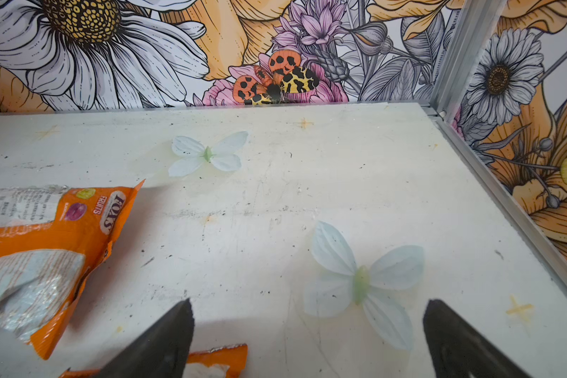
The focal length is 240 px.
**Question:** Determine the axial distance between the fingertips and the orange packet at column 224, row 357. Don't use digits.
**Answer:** Three centimetres

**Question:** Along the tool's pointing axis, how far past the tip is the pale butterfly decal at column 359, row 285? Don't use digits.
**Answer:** Eight centimetres

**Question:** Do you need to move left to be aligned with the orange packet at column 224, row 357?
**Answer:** Yes

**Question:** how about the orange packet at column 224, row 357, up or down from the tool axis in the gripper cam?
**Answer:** Down

